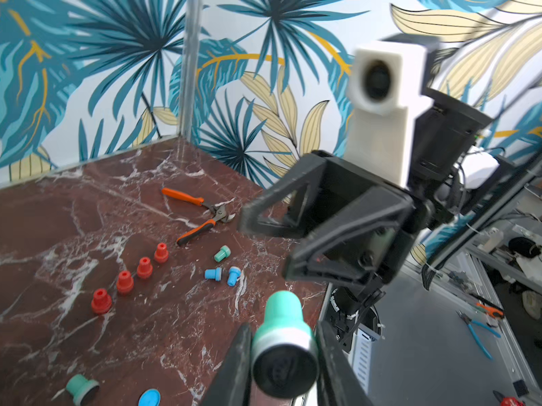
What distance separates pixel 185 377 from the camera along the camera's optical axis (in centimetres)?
37.2

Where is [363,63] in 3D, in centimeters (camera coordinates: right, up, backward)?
(5.4, 7.5, -12.7)

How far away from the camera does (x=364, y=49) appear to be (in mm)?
125

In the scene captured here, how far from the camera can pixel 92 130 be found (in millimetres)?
659

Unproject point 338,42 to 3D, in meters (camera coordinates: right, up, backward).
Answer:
(0.184, 0.404, -0.599)

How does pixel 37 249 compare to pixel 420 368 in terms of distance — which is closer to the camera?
pixel 37 249

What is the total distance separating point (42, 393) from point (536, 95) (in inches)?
40.13

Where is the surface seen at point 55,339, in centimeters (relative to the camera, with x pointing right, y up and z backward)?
(-32.0, -19.2, -36.0)

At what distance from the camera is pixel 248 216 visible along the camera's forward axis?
0.439ft

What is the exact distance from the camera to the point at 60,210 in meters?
0.518

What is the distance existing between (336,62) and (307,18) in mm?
131

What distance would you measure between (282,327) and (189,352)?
0.398m

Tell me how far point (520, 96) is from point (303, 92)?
0.524m

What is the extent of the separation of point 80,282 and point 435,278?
0.959 meters

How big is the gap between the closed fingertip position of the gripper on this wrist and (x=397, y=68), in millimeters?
131

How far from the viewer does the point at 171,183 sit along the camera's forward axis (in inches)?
27.31

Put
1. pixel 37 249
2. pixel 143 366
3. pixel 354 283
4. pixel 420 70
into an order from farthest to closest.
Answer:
1. pixel 37 249
2. pixel 143 366
3. pixel 354 283
4. pixel 420 70

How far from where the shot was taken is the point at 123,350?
37.4 cm

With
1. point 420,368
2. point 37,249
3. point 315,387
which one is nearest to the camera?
point 315,387

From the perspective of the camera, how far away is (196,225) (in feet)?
1.988

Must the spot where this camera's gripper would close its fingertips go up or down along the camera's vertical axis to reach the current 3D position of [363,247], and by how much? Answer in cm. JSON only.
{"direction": "up", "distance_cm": 2.2}

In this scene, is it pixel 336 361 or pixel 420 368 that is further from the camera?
pixel 420 368

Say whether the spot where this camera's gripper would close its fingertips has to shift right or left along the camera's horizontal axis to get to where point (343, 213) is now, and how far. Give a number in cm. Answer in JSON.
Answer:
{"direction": "right", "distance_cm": 3.6}

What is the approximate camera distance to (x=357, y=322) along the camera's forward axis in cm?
48.6

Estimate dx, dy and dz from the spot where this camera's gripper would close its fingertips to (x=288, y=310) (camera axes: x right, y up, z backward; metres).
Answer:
(0.002, 0.008, 0.000)

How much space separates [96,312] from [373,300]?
0.506 metres
